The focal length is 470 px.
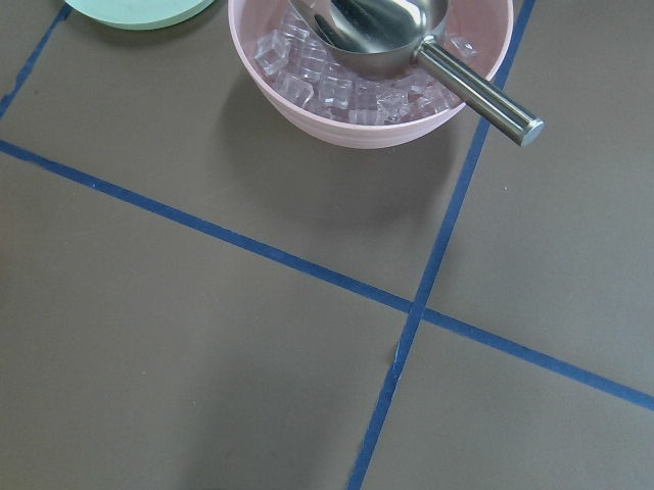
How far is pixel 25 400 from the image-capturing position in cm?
35.5

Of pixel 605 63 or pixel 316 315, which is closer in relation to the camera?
pixel 316 315

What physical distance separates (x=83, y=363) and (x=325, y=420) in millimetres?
190

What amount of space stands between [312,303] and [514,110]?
0.652 ft

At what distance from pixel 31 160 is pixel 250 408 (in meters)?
0.281

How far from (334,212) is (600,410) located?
251 millimetres

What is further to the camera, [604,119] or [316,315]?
[604,119]

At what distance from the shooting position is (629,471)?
1.117 feet

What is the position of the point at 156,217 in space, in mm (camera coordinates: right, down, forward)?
(-141, -21, 390)

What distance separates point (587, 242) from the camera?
1.254 feet

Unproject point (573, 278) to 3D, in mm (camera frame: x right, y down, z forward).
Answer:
(195, 28, 375)

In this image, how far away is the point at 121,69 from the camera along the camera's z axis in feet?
1.395

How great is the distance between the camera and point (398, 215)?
38.9cm

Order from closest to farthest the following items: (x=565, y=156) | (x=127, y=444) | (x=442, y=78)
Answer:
1. (x=442, y=78)
2. (x=127, y=444)
3. (x=565, y=156)

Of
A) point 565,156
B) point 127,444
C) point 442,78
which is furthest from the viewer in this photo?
point 565,156

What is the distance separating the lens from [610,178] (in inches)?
15.58

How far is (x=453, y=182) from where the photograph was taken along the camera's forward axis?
39.6 cm

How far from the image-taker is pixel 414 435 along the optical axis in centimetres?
34.7

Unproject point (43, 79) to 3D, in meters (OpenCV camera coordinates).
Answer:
(-0.256, -0.148, 0.423)

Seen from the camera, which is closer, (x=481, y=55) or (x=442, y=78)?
(x=442, y=78)

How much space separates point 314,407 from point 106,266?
199mm

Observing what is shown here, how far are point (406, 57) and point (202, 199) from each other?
196 mm

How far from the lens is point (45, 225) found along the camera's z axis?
0.389 m
